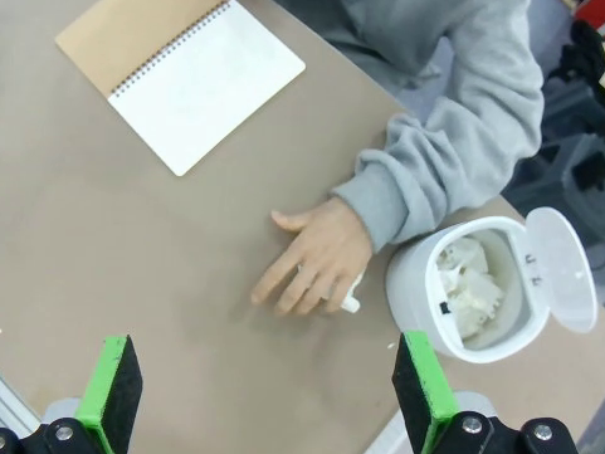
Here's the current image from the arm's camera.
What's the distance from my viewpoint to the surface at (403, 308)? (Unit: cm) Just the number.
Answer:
47.3
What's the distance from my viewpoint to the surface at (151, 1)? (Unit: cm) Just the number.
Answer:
54.4
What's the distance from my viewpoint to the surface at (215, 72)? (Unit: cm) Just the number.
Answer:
53.8
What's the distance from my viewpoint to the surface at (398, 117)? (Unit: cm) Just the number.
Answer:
50.1
